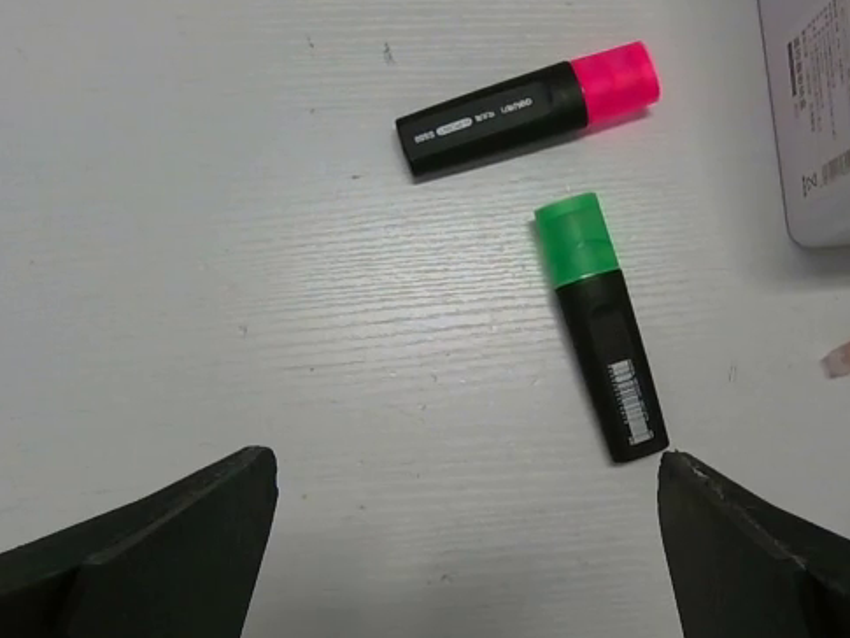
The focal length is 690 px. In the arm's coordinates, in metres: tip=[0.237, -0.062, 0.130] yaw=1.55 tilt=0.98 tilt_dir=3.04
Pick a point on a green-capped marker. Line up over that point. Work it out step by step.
Green-capped marker: pixel (580, 260)
Where the gripper would land: (436, 459)
Offset right in the picture: about 0.053 m
Offset up in the picture: about 0.076 m
Picture right, in the arm's axes = (cos(yaw), sin(yaw)) = (cos(1.55), sin(1.55)) = (0.021, 1.000)
Picture up, in the arm's axes = (-sin(yaw), cos(yaw)) = (-1.000, 0.021)
Move = offset right * picture right + offset up * picture up = 0.053 * (0.021, 1.000) + 0.076 * (-1.000, 0.021) = (-0.075, 0.055) m
Target = tip + move = (0.237, -0.062) + (-0.075, 0.055) = (0.162, -0.007) m
Length of the move = sqrt((-0.075)^2 + 0.055^2) = 0.093 m
Already lined up (within 0.02 m)? 0.093 >= 0.02, so no
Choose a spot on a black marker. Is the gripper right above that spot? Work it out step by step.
Black marker: pixel (589, 92)
Where the gripper would land: (436, 459)
Offset right in the picture: about 0.057 m
Offset up in the picture: about 0.143 m
Picture right, in the arm's axes = (cos(yaw), sin(yaw)) = (cos(1.55), sin(1.55)) = (0.021, 1.000)
Picture up, in the arm's axes = (-sin(yaw), cos(yaw)) = (-1.000, 0.021)
Move = offset right * picture right + offset up * picture up = 0.057 * (0.021, 1.000) + 0.143 * (-1.000, 0.021) = (-0.142, 0.060) m
Target = tip + move = (0.237, -0.062) + (-0.142, 0.060) = (0.095, -0.002) m
Length of the move = sqrt((-0.142)^2 + 0.060^2) = 0.154 m
Lined up (within 0.02 m)? 0.154 >= 0.02, so no
